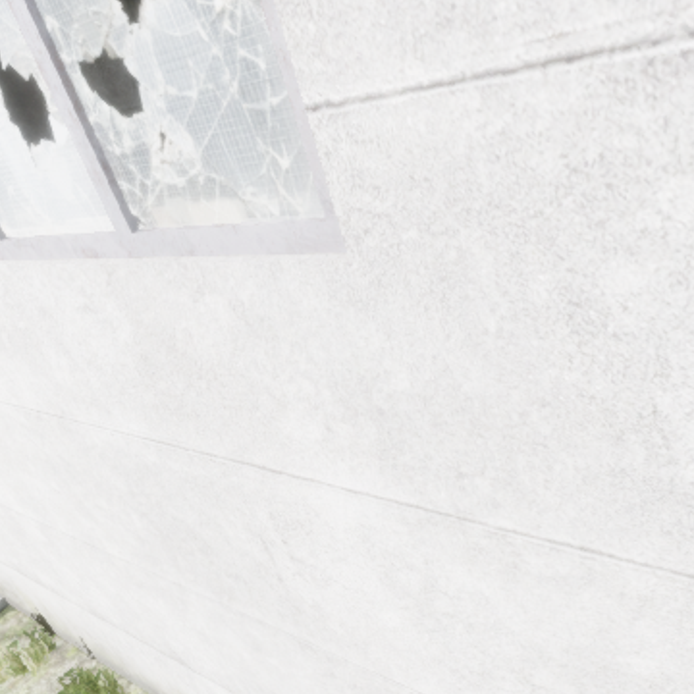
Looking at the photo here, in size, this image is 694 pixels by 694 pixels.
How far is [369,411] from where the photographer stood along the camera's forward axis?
6.88 ft

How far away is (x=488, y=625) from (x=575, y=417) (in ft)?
3.82

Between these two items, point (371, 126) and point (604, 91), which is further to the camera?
point (371, 126)

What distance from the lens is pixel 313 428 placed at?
2348 mm

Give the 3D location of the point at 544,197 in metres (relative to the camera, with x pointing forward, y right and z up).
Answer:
(1.35, 0.45, 0.33)

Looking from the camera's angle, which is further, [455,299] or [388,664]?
[388,664]

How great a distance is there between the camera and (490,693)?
256cm

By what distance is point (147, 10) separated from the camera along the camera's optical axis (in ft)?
58.2

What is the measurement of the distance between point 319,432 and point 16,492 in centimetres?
409

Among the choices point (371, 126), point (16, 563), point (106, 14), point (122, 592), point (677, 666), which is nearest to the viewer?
point (371, 126)

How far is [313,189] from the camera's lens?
64.9 ft

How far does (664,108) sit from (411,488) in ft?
4.79

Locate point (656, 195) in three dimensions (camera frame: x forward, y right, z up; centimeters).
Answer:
(120, 63, 30)

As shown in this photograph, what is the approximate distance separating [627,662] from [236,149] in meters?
20.1

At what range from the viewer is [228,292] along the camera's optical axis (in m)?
2.23

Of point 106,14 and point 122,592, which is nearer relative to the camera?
point 122,592

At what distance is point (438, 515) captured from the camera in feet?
7.07

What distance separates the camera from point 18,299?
10.9 feet

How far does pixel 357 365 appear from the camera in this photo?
201cm

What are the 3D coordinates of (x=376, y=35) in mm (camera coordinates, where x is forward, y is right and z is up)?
(1419, 76, 690)

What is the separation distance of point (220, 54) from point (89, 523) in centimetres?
1805

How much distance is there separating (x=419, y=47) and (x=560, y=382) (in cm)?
86

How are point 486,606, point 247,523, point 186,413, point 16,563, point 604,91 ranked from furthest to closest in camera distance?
1. point 16,563
2. point 247,523
3. point 186,413
4. point 486,606
5. point 604,91
